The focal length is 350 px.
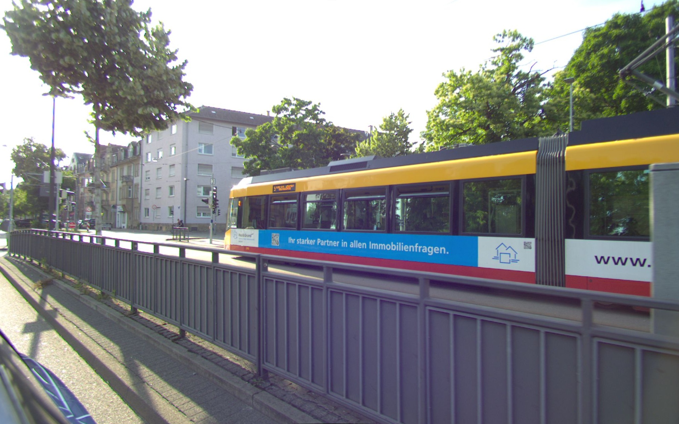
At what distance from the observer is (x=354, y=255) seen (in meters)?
10.0

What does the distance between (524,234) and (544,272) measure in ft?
2.60

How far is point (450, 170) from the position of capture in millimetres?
8223

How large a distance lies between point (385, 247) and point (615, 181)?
5532 mm

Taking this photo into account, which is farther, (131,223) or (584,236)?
(131,223)

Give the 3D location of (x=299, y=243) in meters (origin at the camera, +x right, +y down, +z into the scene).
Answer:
(-1.15, 1.04, 11.54)

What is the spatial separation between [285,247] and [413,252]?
4.88 metres

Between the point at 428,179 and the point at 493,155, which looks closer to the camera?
the point at 493,155

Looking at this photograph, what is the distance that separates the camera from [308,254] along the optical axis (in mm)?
11254

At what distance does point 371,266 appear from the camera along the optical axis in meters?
9.59

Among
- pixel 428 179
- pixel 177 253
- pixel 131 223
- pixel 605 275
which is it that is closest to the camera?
pixel 605 275

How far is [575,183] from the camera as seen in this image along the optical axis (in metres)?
6.51

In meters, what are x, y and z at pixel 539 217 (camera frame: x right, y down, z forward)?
(4.08, 0.12, 7.01)

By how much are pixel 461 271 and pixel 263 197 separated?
30.7ft

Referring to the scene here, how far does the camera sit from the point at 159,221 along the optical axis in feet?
170

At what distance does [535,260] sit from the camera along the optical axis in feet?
22.7

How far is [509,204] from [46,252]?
10944 millimetres

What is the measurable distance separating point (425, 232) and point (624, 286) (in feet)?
12.4

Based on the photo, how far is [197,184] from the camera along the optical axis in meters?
48.7

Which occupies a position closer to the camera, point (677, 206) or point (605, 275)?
point (677, 206)

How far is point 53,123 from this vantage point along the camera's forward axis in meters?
9.36

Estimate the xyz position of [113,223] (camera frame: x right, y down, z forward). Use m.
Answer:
(-41.84, 2.33, 66.97)

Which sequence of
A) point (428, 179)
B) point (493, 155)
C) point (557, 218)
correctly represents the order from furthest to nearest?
point (428, 179)
point (493, 155)
point (557, 218)
